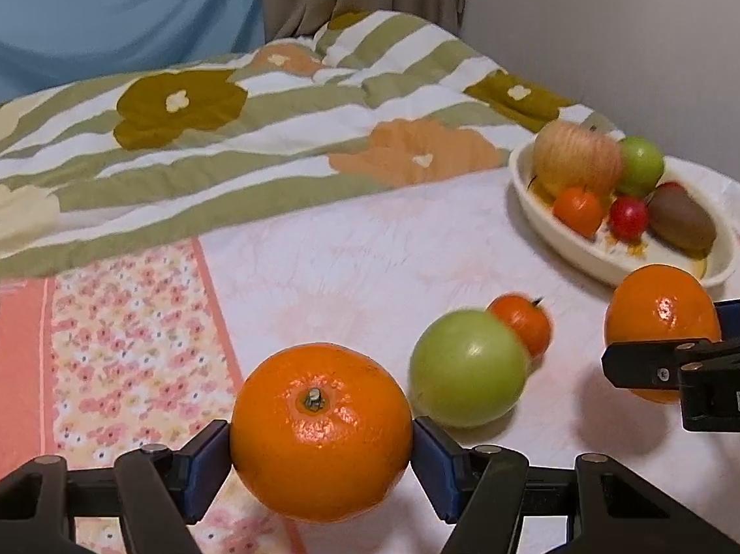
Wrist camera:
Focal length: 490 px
**Question:** If a box is put right beside the small orange located at (524, 315) on its right-hand side in the picture, is it horizontally closer to the larger orange located at (322, 420) than the small orange located at (524, 315) is?
**Answer:** No.

**Question:** Slicing the image top to bottom at a point between the small orange located at (524, 315) and the larger orange located at (322, 420), would the larger orange located at (322, 420) be in the right or left half?
**Answer:** Left.

**Question:** A shout from the camera bounces off each object. Which of the larger orange located at (322, 420) or the small orange located at (524, 315) sends its echo back quicker?
**Answer:** The larger orange.

**Question:** From the viewpoint of someone looking back toward the camera, is the bowl located at (604, 259) on their left or right?
**Answer:** Left.

